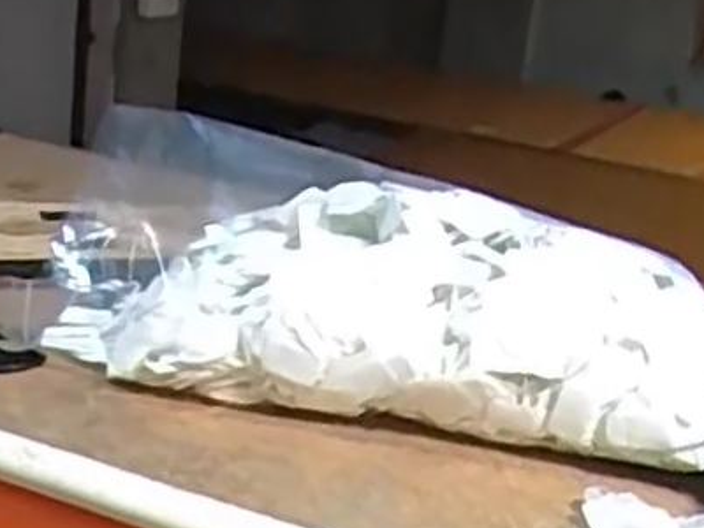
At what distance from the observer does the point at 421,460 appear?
1.872 feet

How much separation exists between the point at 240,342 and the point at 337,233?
10.3 centimetres

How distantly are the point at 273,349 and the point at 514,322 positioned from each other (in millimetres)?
122

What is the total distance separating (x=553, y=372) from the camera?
0.563 meters

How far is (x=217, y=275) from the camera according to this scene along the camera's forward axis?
1.981 ft

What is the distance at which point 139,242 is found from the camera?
70.3cm

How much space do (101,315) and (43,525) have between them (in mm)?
177

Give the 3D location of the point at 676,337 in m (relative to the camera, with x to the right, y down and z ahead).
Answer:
(0.163, 0.037, 0.572)

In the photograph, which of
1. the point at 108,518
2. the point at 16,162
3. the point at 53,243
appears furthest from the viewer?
the point at 16,162

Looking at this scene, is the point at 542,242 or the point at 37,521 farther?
the point at 542,242

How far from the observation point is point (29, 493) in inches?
20.21

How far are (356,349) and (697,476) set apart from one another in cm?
17.9

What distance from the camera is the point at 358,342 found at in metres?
0.576

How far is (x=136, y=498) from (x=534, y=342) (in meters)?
0.207

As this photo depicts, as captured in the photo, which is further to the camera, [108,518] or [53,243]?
[53,243]

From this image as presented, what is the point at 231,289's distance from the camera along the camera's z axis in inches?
23.80

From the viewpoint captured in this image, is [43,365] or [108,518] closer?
[108,518]

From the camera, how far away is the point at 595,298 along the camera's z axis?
22.60 inches

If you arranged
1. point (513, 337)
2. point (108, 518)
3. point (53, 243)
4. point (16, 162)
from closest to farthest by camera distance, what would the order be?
point (108, 518) → point (513, 337) → point (53, 243) → point (16, 162)

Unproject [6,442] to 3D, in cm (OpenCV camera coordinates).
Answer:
(-15.8, 8.2, 51.6)

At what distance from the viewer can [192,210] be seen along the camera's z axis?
83.2 centimetres

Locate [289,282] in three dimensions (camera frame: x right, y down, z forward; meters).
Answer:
(-0.034, 0.010, 0.612)

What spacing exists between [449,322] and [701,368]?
125 mm
